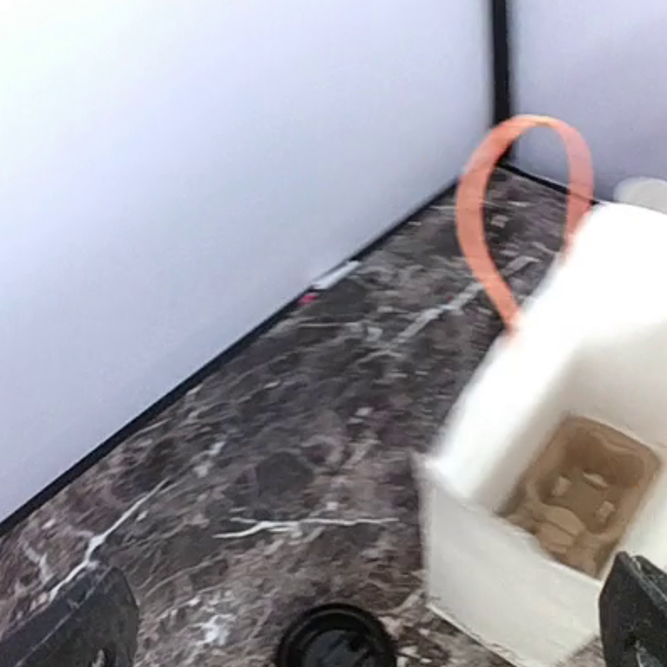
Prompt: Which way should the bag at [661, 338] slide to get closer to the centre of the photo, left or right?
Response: left

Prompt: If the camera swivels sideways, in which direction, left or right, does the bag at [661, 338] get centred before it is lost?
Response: right

